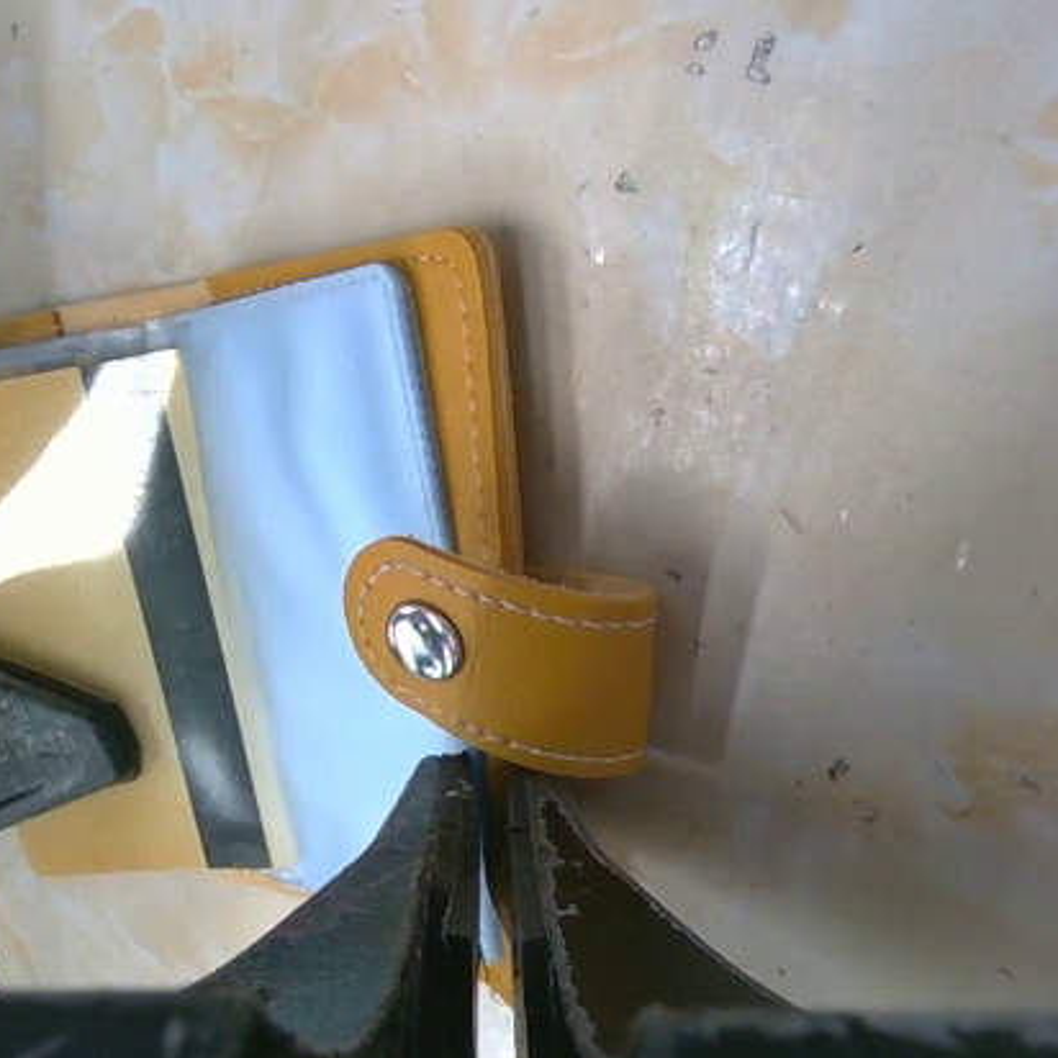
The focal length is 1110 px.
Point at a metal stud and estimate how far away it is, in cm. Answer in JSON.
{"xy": [422, 635], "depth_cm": 13.5}
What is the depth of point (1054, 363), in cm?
9.8
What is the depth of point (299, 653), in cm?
16.4
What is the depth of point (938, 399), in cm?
10.5
